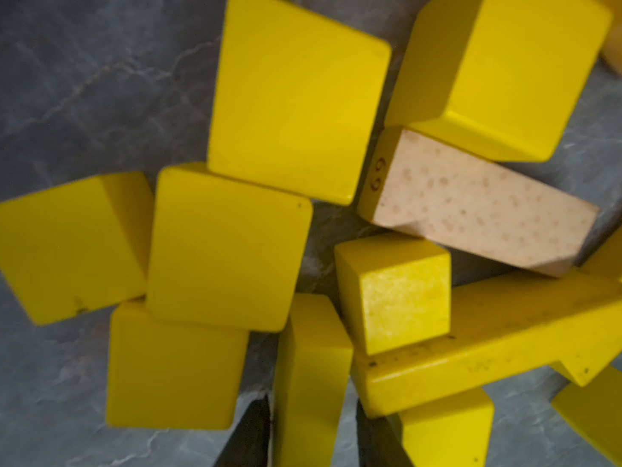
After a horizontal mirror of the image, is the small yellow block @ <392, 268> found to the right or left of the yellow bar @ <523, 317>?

right

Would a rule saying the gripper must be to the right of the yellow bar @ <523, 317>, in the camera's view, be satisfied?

no

